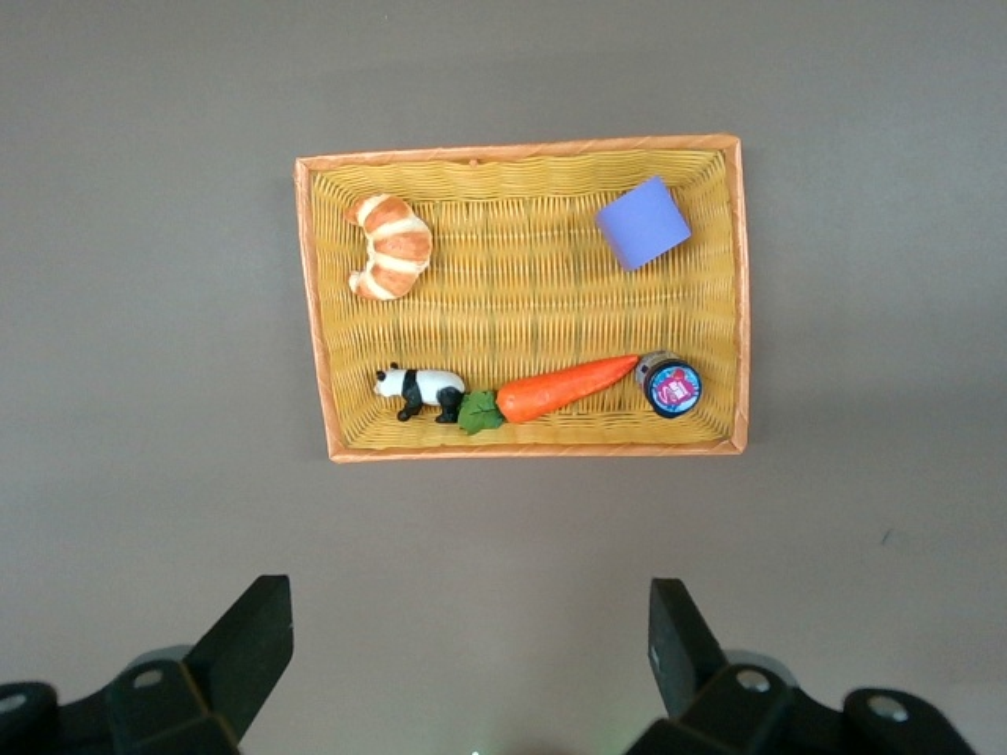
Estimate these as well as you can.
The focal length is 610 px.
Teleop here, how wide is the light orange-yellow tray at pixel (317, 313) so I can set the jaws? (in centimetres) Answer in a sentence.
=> Width-wise, the light orange-yellow tray at pixel (317, 313) comes in at 28.0 cm.
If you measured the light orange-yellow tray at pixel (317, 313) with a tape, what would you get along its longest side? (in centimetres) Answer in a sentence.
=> In the real world, the longest dimension of the light orange-yellow tray at pixel (317, 313) is about 39.8 cm.
